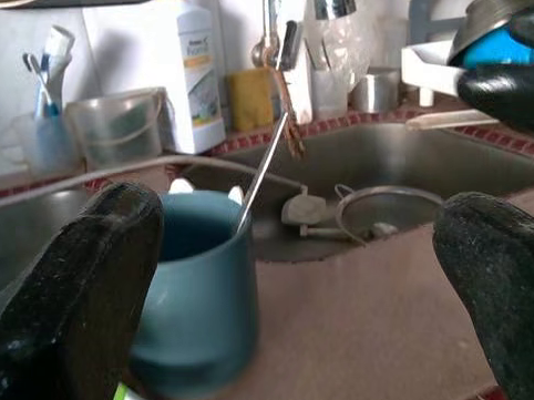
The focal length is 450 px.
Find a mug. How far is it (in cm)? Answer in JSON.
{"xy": [195, 289], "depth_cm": 20.6}
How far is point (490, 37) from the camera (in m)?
0.689
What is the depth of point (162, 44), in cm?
56.7
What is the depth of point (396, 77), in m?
0.735
